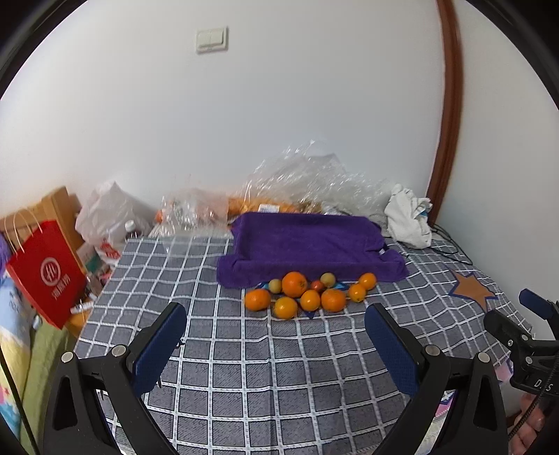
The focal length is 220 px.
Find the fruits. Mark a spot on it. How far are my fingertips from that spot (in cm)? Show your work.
Where the fingertips would meet: pixel (276, 298), depth ≈ 13.1 cm
Fruits: pixel (307, 292), depth ≈ 33.6 cm
Ahead = object depth - fingertip depth = 33.6 - 13.1 = 20.5 cm
Right of the fingertips ≈ 5.0 cm
Down from the fingertips ≈ 4.4 cm
Distance = √(ahead² + right² + down²) = √(20.5² + 5.0² + 4.4²) = 21.6 cm
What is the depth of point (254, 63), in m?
0.433
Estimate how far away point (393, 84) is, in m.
0.469
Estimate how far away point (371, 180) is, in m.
0.617
